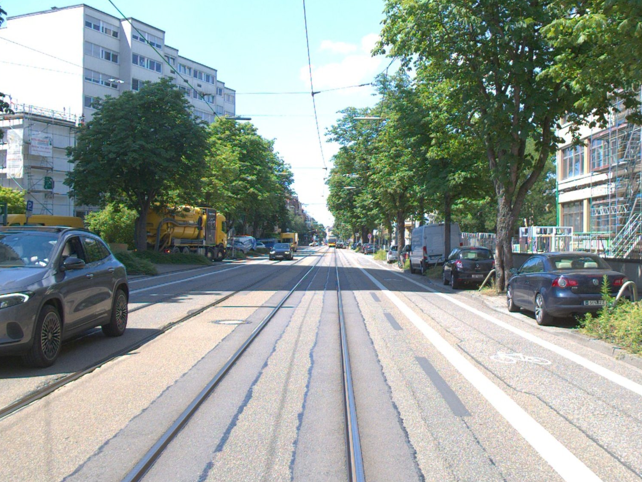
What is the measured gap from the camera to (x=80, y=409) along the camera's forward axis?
245 inches

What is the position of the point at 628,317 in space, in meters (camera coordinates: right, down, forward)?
(4.95, 1.17, 10.94)

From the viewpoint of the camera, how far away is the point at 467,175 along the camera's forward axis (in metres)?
28.9

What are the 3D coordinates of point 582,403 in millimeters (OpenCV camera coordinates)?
(2549, 1512, 6652)

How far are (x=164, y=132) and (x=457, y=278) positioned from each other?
935 inches

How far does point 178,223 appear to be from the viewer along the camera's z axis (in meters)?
46.7

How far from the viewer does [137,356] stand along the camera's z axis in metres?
9.17

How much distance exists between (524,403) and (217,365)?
374 cm

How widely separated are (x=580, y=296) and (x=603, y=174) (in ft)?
117

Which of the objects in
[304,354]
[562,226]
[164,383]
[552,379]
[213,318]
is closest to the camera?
[164,383]

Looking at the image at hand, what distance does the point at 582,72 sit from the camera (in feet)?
42.4

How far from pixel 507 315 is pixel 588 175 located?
119ft

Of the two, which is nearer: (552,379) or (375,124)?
(552,379)

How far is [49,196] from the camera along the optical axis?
63608 mm

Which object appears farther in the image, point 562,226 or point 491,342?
point 562,226

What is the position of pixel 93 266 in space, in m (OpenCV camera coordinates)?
(-3.23, 0.35, 9.96)

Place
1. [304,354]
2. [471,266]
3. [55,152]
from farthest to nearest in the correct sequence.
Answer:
[55,152] → [471,266] → [304,354]

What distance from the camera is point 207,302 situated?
1722cm

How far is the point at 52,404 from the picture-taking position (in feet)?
21.1

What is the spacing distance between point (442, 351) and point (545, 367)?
1505 millimetres

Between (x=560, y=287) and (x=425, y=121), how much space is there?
16.7 meters

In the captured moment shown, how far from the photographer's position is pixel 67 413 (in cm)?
616
